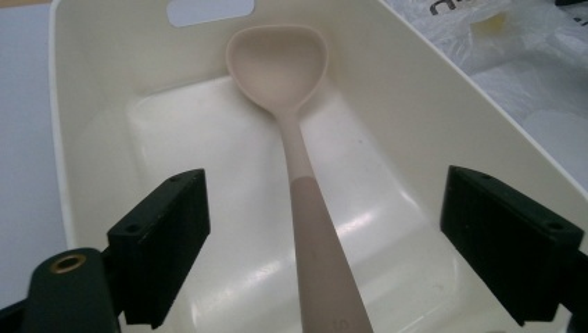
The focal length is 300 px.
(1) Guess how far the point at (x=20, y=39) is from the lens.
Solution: About 28.6 centimeters
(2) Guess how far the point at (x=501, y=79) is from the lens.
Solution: About 32.8 centimeters
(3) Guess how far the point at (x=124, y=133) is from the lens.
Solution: About 22.7 centimeters
